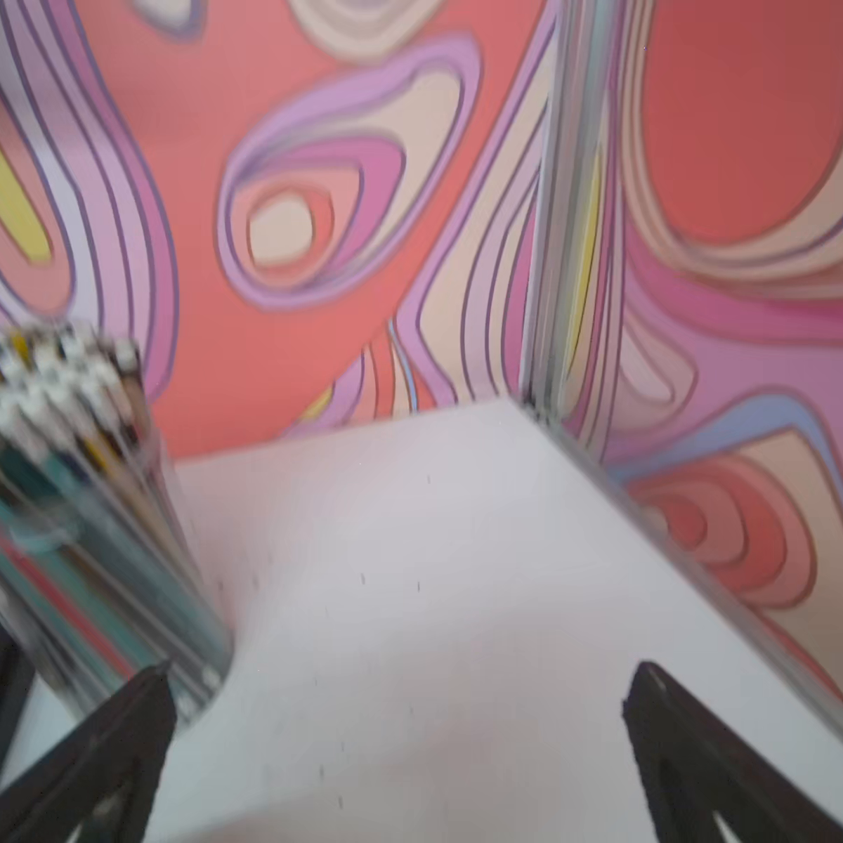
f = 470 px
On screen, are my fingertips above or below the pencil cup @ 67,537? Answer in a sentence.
In the shot, the fingertips are below the pencil cup @ 67,537.

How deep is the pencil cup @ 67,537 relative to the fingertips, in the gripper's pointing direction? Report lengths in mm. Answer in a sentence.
Along where the gripper points, the separation between its tips and the pencil cup @ 67,537 is 80 millimeters.

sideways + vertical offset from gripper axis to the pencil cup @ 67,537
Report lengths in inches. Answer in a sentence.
To line the gripper up with the pencil cup @ 67,537 in its own frame, it should move 5.1 inches to the left and 1.2 inches down.

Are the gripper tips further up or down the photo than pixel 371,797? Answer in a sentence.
The gripper tips are further up in the photo.

